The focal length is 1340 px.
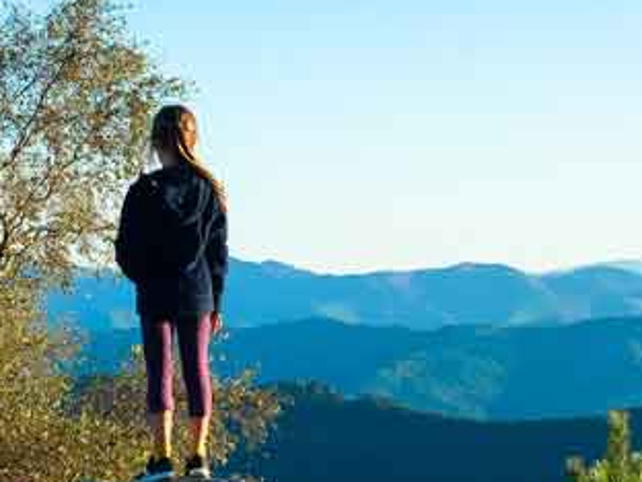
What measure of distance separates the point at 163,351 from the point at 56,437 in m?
16.8

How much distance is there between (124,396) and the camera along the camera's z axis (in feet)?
110

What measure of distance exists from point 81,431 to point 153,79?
31.5 feet

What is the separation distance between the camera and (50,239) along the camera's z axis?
1321 inches

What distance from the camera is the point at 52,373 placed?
3191cm

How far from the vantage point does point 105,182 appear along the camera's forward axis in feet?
111

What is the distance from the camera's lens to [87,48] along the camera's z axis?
33.6 metres

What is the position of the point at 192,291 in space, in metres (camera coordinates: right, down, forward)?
(-1.26, 0.49, 12.98)

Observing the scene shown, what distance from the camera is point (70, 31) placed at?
3340 cm

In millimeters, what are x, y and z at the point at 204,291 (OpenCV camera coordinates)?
(-1146, 495, 13100)

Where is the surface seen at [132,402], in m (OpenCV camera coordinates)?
(-4.79, 4.11, 33.66)

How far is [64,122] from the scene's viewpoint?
33.6m

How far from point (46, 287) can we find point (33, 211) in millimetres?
2181

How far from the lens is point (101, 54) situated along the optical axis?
3368 cm

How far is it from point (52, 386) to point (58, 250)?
155 inches

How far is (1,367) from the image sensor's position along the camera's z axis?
2908 cm
